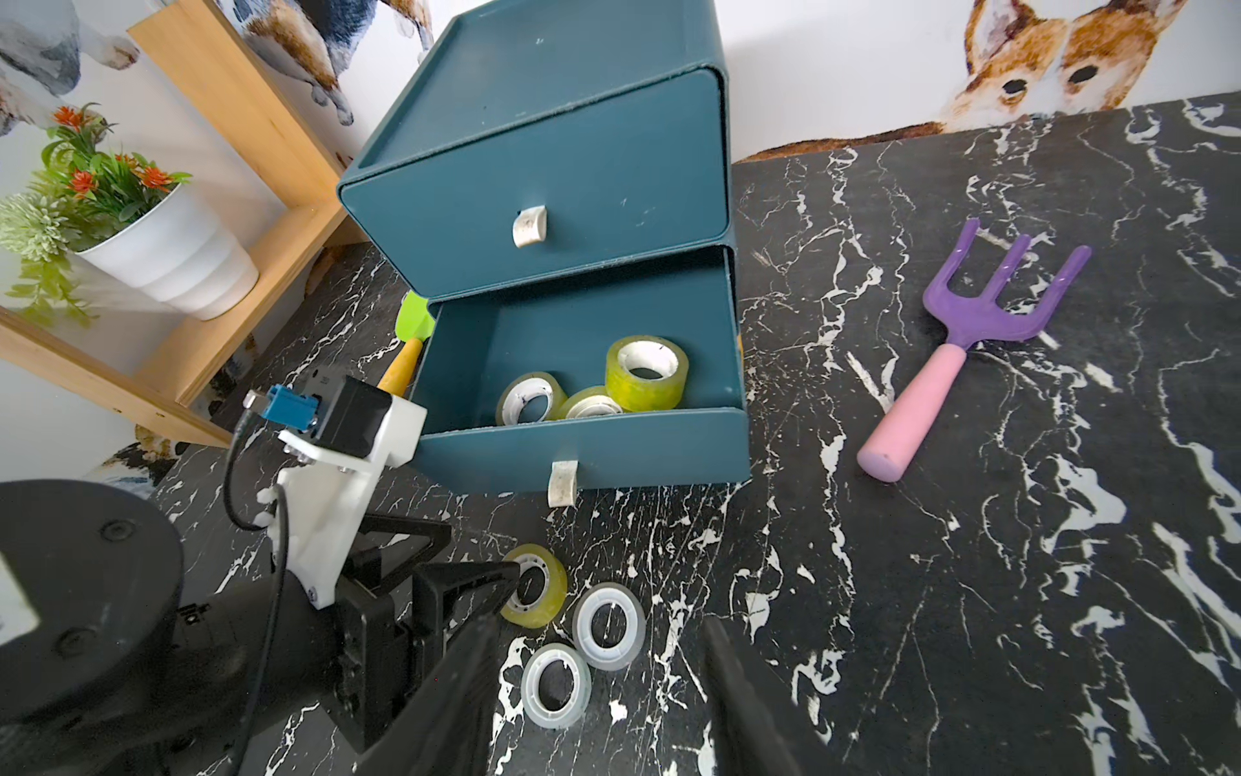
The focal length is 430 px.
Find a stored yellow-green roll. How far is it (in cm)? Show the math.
Position in the image: (640, 394)
Endpoints: (605, 373), (687, 373)
Size in the image = 687 - 605 = 82 px
Physical size ~ 4.5 cm
Distance = focal length * physical size / size in the image = 430 * 4.5 / 82 = 23.6 cm
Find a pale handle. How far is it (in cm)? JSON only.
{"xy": [889, 448], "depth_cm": 26.2}
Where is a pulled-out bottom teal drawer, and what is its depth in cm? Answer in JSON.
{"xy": [545, 327], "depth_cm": 32.0}
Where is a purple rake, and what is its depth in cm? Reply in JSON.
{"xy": [976, 321], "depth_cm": 30.2}
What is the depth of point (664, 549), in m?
0.296
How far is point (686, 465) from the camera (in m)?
0.208
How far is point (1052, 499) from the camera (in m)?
0.245
